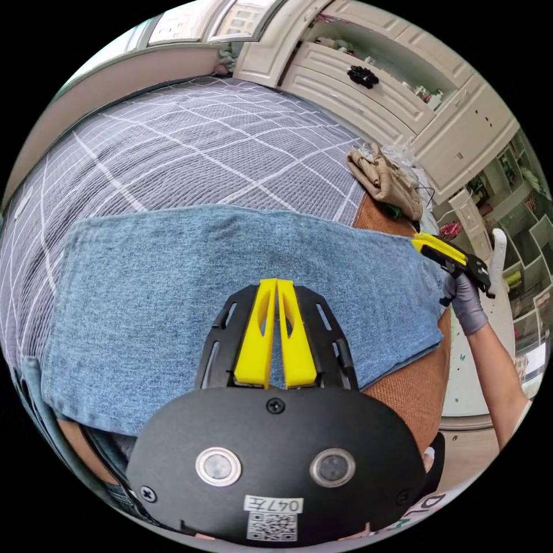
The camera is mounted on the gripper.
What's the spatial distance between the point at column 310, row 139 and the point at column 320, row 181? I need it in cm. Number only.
66.7

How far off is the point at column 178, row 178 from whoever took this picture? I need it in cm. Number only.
47.3

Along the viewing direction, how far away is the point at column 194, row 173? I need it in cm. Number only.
51.2

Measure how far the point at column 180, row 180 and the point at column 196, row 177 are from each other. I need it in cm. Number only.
6.4

